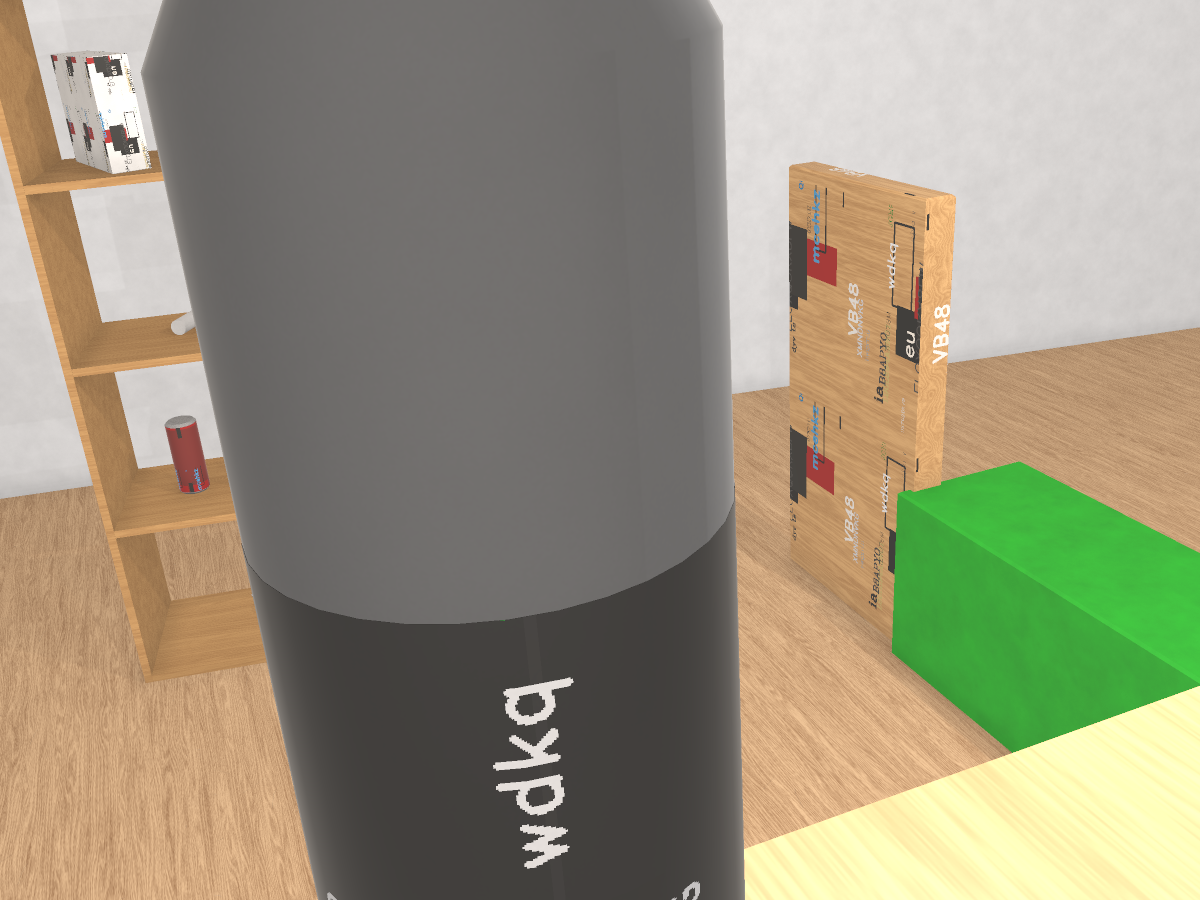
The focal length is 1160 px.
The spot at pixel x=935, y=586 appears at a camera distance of 6.0ft.
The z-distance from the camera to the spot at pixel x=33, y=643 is 7.3ft.
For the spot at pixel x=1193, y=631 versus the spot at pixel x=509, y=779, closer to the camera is the spot at pixel x=509, y=779.
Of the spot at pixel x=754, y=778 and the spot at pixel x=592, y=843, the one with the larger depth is the spot at pixel x=754, y=778.
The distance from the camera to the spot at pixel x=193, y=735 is 6.3ft.
